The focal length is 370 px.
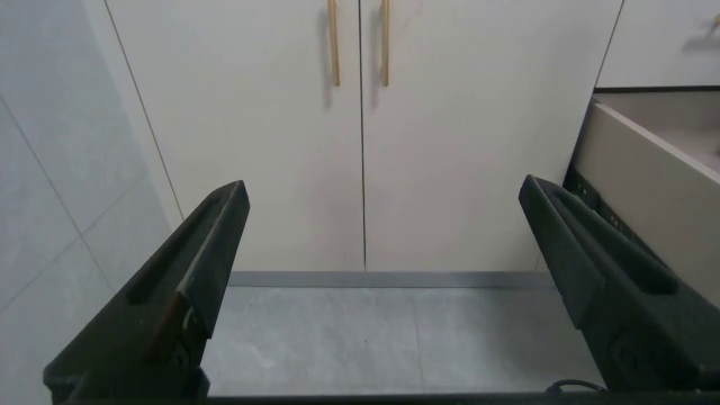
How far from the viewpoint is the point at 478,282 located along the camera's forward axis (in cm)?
100.2

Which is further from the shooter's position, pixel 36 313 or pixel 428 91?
pixel 428 91

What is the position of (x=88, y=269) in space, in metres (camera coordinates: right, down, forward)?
(-0.457, 0.102, 0.602)

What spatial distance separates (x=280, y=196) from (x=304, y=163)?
0.101 m

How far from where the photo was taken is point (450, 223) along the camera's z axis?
83.7 centimetres

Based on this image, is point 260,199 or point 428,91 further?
point 260,199

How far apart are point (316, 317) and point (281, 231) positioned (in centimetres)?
26.4

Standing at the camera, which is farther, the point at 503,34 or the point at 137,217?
the point at 137,217

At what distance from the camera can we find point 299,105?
2.228ft

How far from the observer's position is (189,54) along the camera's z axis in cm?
62.8

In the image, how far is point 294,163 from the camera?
2.473 ft

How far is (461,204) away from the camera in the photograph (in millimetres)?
804

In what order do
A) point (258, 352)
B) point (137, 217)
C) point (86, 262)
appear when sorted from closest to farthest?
point (86, 262) < point (137, 217) < point (258, 352)

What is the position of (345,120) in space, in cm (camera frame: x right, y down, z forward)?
(-2.7, -16.7, 69.5)

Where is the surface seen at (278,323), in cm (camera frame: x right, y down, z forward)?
(-21.3, 30.1, 95.0)

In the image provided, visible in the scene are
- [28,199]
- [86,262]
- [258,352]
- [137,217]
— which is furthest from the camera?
[258,352]

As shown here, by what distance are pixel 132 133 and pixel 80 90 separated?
0.443 feet

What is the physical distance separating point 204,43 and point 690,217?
2.563 feet

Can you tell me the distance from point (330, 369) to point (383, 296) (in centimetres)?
24.5

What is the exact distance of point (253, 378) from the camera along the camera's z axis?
2.723 feet

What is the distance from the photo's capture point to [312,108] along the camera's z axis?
68.3 centimetres

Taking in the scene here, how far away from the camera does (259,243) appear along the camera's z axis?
2.906ft

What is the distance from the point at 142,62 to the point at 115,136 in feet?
0.476
